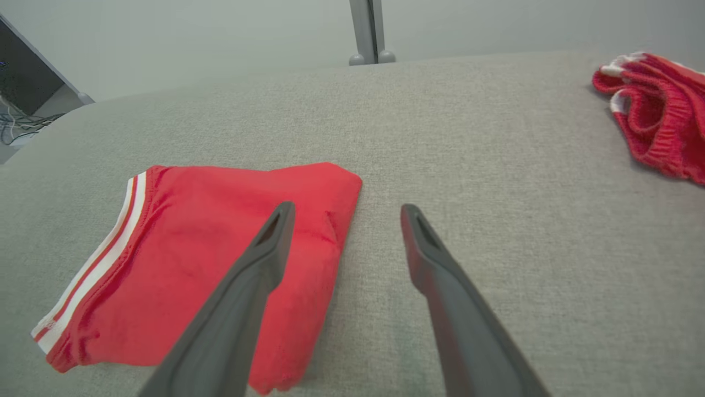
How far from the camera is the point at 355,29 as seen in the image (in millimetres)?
601

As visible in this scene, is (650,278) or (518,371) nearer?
(518,371)

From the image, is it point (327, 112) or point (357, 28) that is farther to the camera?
point (357, 28)

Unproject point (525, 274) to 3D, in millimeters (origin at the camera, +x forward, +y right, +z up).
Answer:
(170, 112, -51)

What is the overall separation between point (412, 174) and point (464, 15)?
499 mm

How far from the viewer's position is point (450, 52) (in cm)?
60.1

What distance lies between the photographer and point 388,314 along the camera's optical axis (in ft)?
0.561

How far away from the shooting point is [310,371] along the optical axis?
0.162 metres

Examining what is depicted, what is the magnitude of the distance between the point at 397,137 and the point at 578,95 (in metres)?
0.187

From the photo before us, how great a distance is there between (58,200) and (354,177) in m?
0.358

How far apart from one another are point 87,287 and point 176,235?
0.218 feet

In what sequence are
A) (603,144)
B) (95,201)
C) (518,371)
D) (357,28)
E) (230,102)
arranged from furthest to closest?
1. (357,28)
2. (230,102)
3. (95,201)
4. (603,144)
5. (518,371)

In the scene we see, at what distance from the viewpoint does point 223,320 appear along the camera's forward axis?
63 mm

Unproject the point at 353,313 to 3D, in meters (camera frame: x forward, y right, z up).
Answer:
(0.175, 0.002, -0.077)

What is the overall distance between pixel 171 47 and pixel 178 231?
74.0cm

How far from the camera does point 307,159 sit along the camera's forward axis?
26.3 cm

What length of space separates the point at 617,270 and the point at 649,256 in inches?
1.03

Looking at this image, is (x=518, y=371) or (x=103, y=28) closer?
(x=518, y=371)

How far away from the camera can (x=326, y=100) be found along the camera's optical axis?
0.327 m

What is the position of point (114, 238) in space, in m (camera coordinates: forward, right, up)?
(0.212, -0.190, -0.035)

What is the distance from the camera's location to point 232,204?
0.673ft

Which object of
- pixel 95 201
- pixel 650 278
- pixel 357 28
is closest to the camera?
pixel 650 278

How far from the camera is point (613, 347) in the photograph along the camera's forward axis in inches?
5.60
